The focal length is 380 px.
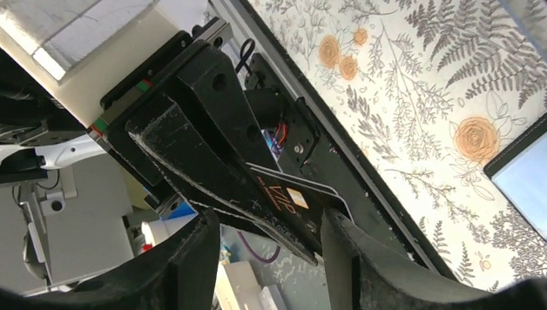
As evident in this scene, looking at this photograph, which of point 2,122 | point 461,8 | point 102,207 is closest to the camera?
point 2,122

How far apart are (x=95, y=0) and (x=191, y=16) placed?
2.340 ft

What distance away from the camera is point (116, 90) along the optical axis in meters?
0.156

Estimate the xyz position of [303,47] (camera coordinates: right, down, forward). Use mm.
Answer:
(41, -148, 523)

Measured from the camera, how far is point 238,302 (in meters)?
0.711

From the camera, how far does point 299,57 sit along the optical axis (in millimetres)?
535

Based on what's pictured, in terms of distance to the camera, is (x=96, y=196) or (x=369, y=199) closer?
(x=369, y=199)

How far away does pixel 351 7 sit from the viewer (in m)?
0.436

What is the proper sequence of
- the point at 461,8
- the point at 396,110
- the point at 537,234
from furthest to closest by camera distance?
1. the point at 396,110
2. the point at 461,8
3. the point at 537,234

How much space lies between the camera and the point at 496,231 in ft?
1.085

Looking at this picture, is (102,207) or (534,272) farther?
(102,207)

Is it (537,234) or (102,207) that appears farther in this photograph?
(102,207)

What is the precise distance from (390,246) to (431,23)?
0.813ft

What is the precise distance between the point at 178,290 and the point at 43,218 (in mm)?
906

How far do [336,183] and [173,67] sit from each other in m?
0.376

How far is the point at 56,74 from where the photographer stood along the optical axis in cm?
10.6

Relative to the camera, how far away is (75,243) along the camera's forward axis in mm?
2232

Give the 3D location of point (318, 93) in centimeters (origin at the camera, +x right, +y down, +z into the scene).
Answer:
(6.1, -8.3, 51.4)

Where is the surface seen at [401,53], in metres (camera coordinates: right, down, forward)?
(0.131, -0.103, 0.387)

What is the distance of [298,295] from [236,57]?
0.427 meters

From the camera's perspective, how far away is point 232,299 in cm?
72.4

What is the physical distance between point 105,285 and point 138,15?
0.257 feet

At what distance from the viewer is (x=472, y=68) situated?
1.076 ft
